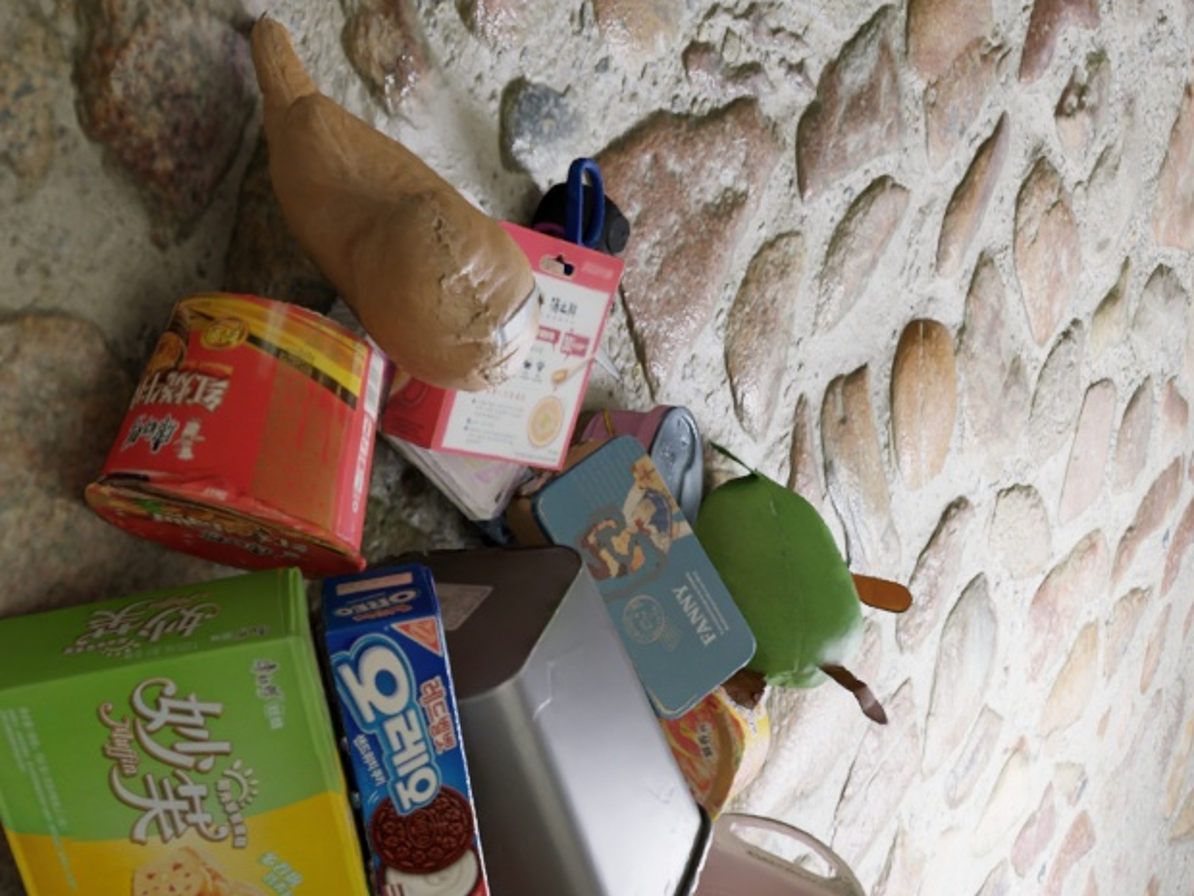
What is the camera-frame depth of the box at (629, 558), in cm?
110.1
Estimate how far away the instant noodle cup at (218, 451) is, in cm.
87.3
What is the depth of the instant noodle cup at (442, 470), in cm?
102.5
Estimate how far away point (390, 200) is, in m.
0.830
